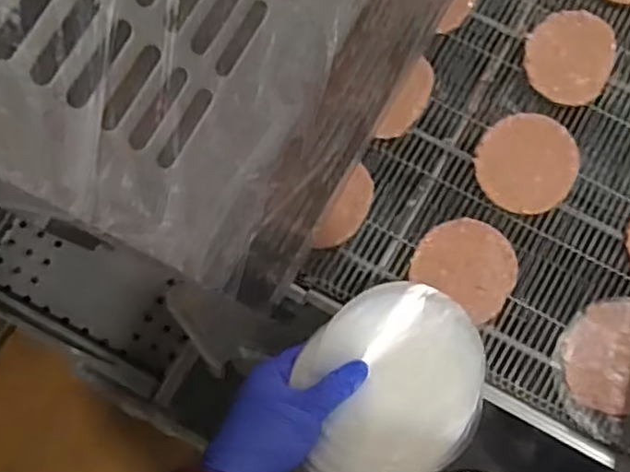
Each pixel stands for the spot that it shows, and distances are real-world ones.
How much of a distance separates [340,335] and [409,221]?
0.516ft

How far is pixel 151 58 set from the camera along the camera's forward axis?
38.0 cm

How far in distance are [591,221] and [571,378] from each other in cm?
14.3

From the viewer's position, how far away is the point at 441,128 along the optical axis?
63.3 cm

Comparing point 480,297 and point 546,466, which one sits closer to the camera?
point 480,297

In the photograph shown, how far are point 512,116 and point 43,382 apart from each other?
1.49 metres

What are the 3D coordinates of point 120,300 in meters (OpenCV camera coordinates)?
(-0.247, 0.086, 0.975)

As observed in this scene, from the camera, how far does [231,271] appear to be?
0.46 m

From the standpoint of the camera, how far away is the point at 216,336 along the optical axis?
1.703 feet

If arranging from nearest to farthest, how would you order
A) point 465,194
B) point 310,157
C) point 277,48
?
point 277,48
point 310,157
point 465,194

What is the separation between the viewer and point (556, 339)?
56.0 centimetres

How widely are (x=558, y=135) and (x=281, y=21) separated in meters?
0.30

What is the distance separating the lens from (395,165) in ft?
2.05

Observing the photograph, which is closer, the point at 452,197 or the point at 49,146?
the point at 49,146

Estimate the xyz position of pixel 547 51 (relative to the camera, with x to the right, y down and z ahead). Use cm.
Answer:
(21.2, -17.0, 61.6)

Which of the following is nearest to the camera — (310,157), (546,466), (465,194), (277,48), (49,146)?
(49,146)

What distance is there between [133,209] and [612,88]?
0.45m

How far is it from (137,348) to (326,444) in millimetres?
532

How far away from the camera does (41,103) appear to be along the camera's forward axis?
1.165 feet

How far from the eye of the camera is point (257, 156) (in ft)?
1.41

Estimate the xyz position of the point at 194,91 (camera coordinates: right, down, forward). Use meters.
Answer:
(-0.062, -0.077, 0.399)

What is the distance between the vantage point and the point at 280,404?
19.78 inches

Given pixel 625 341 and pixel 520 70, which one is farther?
pixel 520 70
